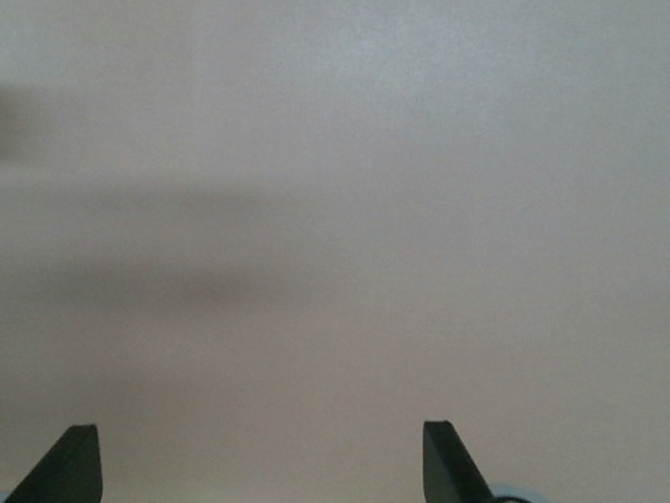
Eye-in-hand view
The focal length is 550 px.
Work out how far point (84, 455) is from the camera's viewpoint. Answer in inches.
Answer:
5.4 in
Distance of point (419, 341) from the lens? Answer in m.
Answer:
0.612 m
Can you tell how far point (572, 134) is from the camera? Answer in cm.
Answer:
56.7 cm
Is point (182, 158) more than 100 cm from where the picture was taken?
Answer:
no
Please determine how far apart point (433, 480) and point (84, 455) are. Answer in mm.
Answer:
90 mm
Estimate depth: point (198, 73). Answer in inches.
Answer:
20.8 in
